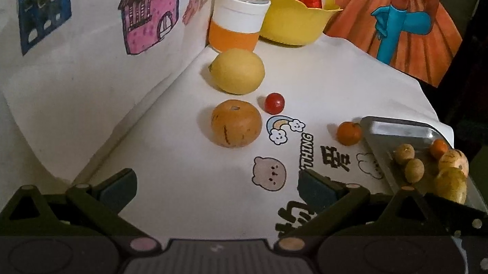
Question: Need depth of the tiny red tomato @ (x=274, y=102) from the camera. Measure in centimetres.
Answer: 28.4

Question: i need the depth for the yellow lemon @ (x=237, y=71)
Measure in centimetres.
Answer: 28.0

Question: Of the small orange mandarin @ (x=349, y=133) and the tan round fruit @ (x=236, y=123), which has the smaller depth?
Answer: tan round fruit

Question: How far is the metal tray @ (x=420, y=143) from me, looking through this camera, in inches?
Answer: 11.7

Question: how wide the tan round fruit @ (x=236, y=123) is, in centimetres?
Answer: 4.7

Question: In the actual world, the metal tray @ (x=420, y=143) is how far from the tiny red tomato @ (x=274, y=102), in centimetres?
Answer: 25.6

